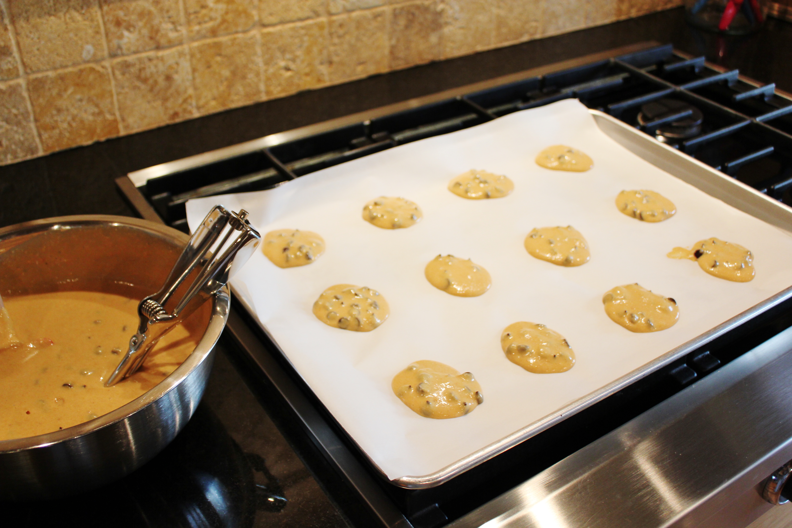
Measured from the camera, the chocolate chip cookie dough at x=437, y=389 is 27.5 inches away.
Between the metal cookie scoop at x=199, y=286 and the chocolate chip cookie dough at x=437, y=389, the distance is 7.7 inches.
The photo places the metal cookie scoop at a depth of 25.6 inches.
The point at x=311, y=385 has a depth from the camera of 27.5 inches.
